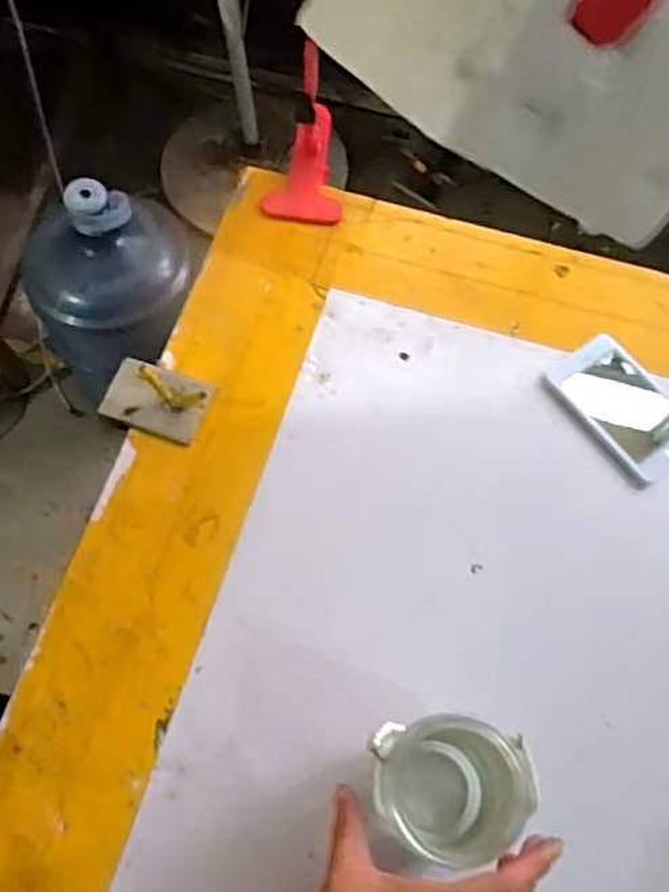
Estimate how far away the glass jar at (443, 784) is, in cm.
47.2
